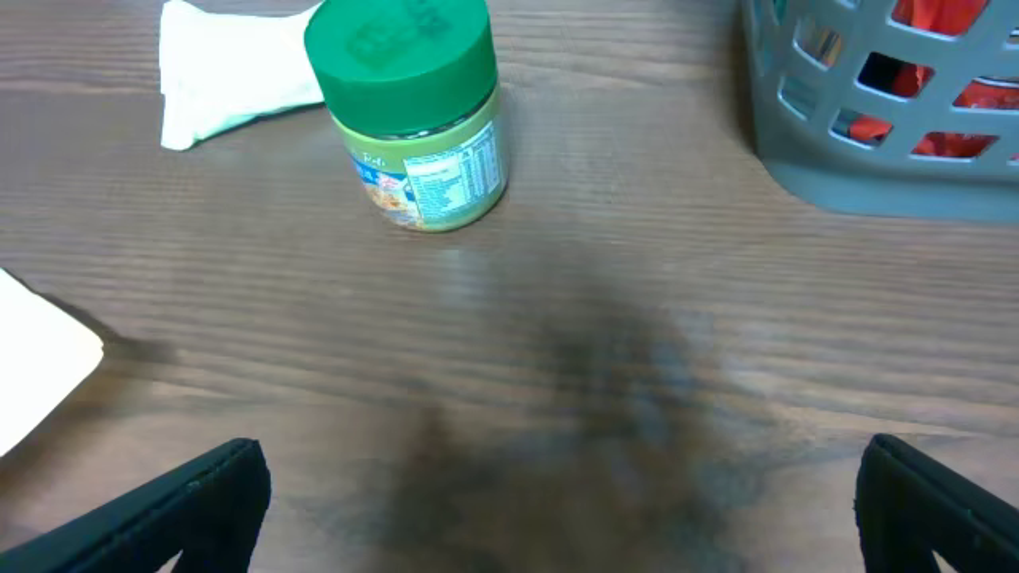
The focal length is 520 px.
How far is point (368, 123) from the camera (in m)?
0.183
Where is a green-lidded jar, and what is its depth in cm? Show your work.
Pixel: (402, 53)
Endpoints: (335, 119), (499, 105)
Apparent span = sqrt((499 - 335)^2 + (119 - 105)^2) = 165 px
True span ≈ 6.1 cm
Depth = focal length * true span / apparent span = 520 * 6.1 / 165 = 19.2 cm
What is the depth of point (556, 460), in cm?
18.1
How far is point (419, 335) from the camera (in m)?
0.210
